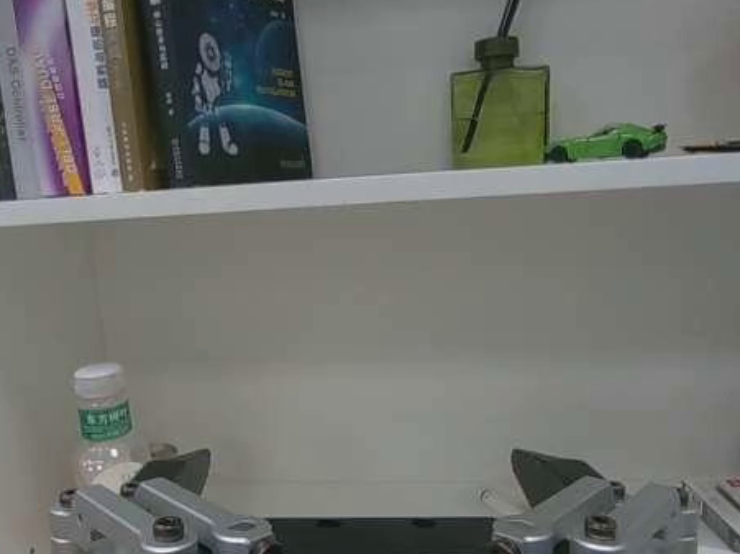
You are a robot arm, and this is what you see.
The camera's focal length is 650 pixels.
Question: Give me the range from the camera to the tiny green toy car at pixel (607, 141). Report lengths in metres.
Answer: 0.43 metres

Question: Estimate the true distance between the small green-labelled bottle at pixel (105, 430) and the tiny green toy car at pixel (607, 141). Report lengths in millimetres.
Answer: 427 millimetres

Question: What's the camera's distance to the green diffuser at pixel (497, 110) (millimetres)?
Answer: 639 millimetres

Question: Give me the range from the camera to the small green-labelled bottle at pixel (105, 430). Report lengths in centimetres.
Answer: 52 centimetres

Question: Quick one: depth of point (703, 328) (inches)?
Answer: 28 inches

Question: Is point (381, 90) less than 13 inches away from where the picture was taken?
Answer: no

